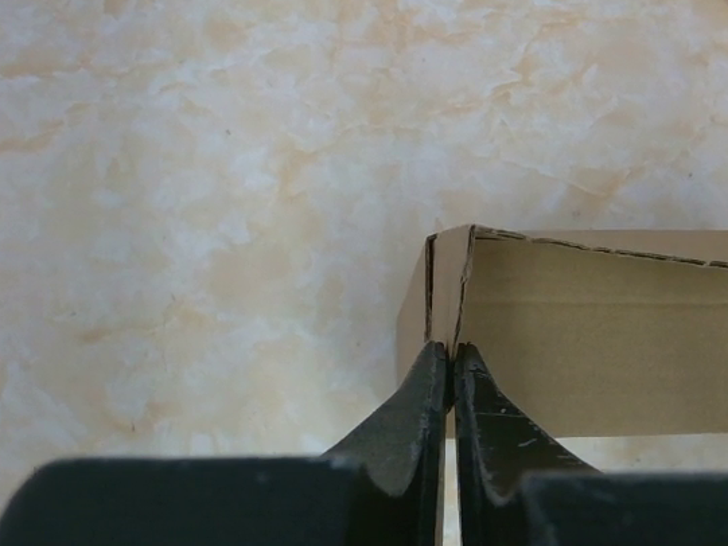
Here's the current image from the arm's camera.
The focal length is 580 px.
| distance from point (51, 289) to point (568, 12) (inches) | 15 |
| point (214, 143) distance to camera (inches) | 15 |
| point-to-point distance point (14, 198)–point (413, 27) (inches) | 11 |
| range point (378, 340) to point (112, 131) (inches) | 8 |
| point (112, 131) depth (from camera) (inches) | 16 |
